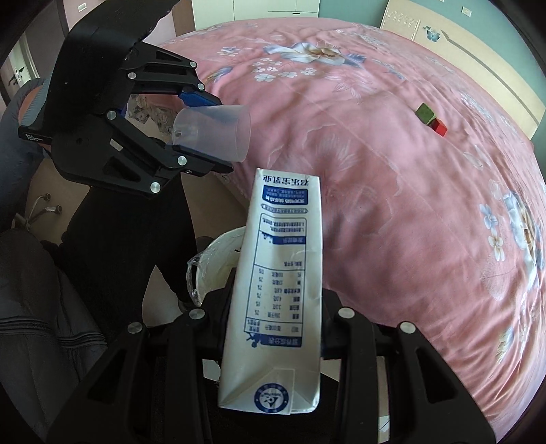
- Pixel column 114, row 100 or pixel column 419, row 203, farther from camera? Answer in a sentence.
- Comparing pixel column 114, row 100 with pixel column 419, row 203, the object at greater depth is pixel column 419, row 203.
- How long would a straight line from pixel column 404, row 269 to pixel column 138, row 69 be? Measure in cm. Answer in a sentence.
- The straight-line distance between pixel column 404, row 269 and pixel column 138, row 69 is 29.3 centimetres.
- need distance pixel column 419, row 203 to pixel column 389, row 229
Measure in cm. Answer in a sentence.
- Pixel column 389, row 229 lies at a distance from pixel column 419, row 203 of about 4.3 centimetres.
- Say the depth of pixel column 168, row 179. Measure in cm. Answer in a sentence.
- From where the picture was taken, pixel column 168, row 179 is about 12.7 centimetres away.
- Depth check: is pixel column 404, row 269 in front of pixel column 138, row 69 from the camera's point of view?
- no
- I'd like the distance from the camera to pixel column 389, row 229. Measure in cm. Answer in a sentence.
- Looking through the camera, pixel column 389, row 229 is about 18.0 centimetres away.
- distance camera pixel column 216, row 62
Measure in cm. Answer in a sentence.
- Pixel column 216, row 62 has a depth from the camera of 32.1 centimetres.
